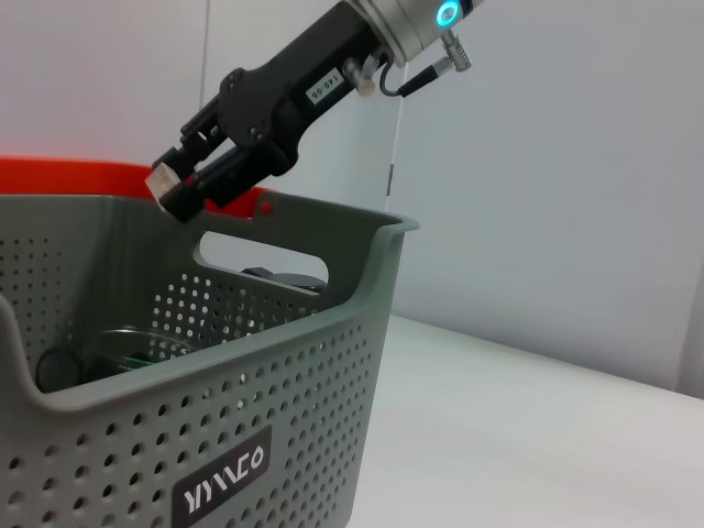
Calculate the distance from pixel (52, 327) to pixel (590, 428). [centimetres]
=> Approximately 46.4 cm.
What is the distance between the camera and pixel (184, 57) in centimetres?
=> Roughly 54.3 cm.
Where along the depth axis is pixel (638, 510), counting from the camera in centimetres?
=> Close to 48.2 cm.
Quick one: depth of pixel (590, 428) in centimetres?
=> Depth: 61.8 cm.
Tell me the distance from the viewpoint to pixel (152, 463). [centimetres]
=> It's 22.1 cm away.
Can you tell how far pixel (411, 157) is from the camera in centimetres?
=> I'd estimate 89.6 cm.
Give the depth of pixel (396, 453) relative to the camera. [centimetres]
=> 51.5 cm, roughly.
